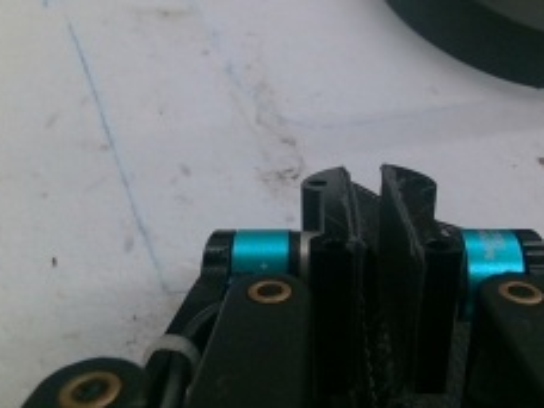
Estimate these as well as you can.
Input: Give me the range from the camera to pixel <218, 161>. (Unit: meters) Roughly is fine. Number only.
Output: 0.18
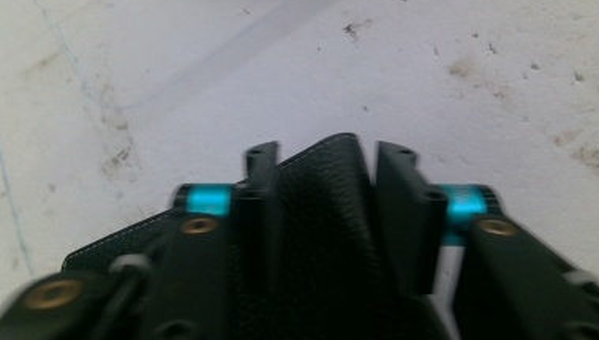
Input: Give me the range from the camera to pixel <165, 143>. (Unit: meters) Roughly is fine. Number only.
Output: 0.15
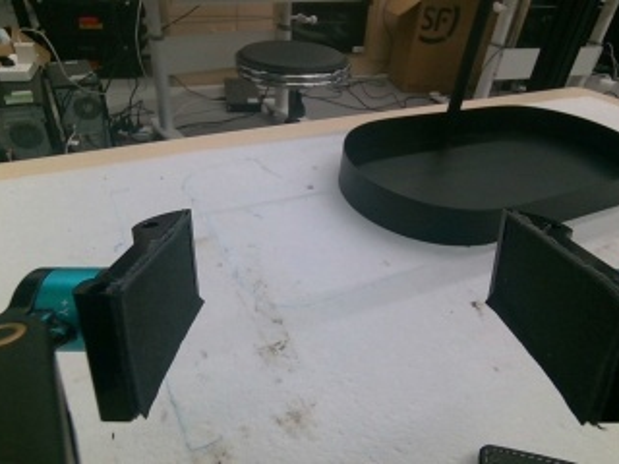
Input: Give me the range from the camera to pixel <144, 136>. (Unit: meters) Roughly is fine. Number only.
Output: 1.77
